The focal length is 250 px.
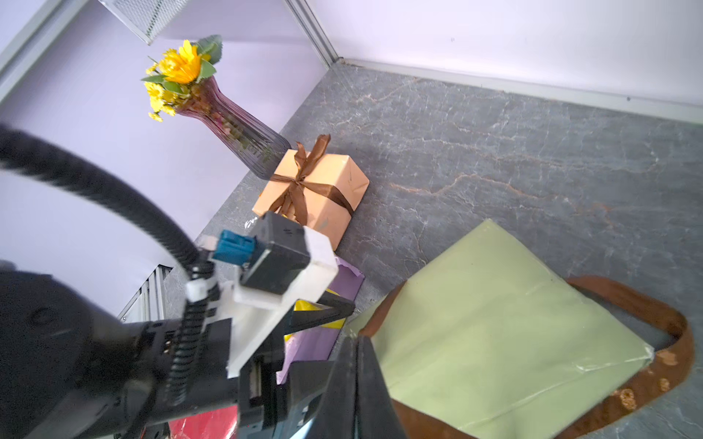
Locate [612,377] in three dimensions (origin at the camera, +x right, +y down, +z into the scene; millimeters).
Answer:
(188, 112, 178)

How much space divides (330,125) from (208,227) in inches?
15.81

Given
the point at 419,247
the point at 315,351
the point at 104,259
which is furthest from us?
the point at 104,259

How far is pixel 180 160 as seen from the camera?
594 mm

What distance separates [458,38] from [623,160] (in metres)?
0.27

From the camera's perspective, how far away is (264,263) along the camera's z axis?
122mm

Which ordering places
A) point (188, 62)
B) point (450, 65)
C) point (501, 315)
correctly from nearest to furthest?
point (501, 315) < point (188, 62) < point (450, 65)

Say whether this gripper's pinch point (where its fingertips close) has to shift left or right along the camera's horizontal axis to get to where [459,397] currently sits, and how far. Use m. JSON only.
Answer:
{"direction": "right", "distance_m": 0.087}

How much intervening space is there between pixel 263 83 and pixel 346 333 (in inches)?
23.19

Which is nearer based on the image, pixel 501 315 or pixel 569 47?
pixel 501 315

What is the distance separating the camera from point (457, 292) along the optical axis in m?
0.24

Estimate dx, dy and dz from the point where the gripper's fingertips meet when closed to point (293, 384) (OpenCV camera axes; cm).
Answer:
(-3.8, 4.9, 5.8)

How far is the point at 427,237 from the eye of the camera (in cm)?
32.1

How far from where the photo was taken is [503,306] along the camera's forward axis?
0.22 m

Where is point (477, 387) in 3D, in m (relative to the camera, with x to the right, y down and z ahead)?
(0.102, 0.133, 0.202)

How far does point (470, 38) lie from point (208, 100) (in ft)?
1.42

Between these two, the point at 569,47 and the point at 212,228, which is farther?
the point at 212,228

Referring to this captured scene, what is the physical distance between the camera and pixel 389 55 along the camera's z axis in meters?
0.53

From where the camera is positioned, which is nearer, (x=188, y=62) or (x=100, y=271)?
(x=188, y=62)

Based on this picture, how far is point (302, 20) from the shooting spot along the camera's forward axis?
0.61 meters

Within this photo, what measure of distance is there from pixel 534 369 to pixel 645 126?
0.26 meters

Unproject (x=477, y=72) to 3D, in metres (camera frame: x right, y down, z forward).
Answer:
(0.195, -0.206, 0.388)

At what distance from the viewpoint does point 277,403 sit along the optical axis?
15.2 centimetres

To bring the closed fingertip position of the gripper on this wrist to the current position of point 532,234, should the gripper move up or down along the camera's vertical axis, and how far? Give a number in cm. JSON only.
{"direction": "up", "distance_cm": 3.0}

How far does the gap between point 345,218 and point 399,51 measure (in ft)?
1.14

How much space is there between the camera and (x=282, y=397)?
0.15 meters

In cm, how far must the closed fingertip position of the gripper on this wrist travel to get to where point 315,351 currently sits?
21.9
